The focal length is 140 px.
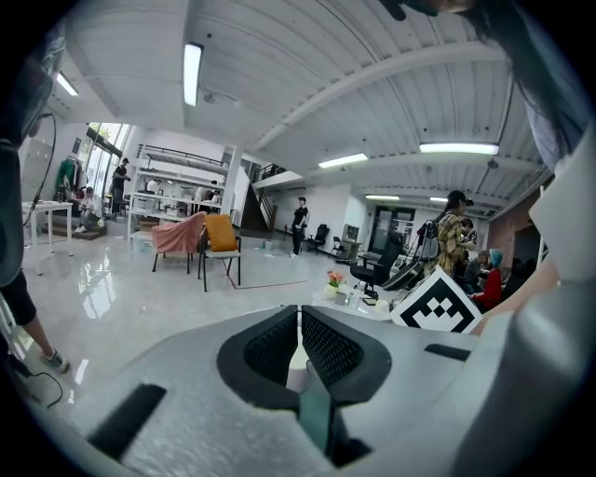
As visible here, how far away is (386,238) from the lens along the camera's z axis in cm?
522.9

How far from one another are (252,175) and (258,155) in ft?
7.995

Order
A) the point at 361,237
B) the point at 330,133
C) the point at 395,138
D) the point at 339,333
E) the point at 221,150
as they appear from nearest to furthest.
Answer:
the point at 339,333, the point at 395,138, the point at 330,133, the point at 361,237, the point at 221,150

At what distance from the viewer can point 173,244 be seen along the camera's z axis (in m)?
1.486

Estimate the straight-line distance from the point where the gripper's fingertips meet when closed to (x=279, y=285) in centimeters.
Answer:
202.5

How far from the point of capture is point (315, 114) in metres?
1.961

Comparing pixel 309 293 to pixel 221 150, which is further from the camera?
pixel 221 150

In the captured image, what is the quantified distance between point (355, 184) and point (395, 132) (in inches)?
122.62

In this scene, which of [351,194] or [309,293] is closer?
[309,293]

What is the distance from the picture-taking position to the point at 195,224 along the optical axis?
160.9 centimetres

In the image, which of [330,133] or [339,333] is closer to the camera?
[339,333]

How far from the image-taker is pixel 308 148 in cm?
323.0

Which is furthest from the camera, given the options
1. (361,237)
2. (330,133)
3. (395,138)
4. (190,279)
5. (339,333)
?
(361,237)

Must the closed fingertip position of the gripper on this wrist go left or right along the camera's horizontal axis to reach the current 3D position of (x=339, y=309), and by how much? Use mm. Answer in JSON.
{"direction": "right", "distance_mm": 283}

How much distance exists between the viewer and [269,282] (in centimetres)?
202.2

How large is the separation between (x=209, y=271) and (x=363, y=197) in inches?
222.73

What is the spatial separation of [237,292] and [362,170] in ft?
13.985

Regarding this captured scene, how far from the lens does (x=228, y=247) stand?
1637 millimetres

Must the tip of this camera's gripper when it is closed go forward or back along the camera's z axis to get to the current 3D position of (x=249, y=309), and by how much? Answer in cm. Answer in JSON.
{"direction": "forward", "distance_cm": 119.5}

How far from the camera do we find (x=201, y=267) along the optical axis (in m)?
1.926

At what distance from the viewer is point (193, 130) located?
94.04 inches

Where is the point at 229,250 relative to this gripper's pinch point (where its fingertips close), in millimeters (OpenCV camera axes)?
(-876, 112, 1553)

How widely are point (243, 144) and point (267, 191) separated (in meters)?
2.808

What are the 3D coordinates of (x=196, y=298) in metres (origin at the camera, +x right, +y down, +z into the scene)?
(-1.069, 0.644, 1.210)

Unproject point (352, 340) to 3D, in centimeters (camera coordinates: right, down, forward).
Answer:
(2.9, 5.5, 6.2)

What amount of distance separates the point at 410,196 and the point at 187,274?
652.5cm

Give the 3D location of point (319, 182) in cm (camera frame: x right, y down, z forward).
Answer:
(86.4, -222.7, 544.8)
